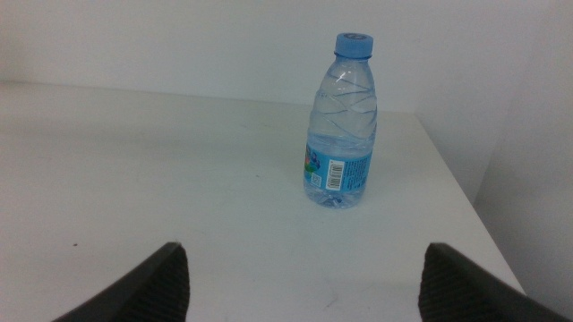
[request] Does the extended centerline of the gripper come within 2 centimeters of the bottle? (yes/no)
[reply] No.
[request] How far must the end effector travel sideways and vertically to aim directly at the blue cap? Answer in a sentence.
[reply] The move is 5.1 centimeters to the right and 4.4 centimeters up.
[request] Tell me the along-axis distance from the gripper's tips to the blue cap. Tell me briefly.
[reply] 26.1 centimeters more.
[request] Forward gap along the gripper's pointing direction between gripper tips and the bottle? Answer in a sentence.
[reply] The bottle is 25.9 centimeters ahead.
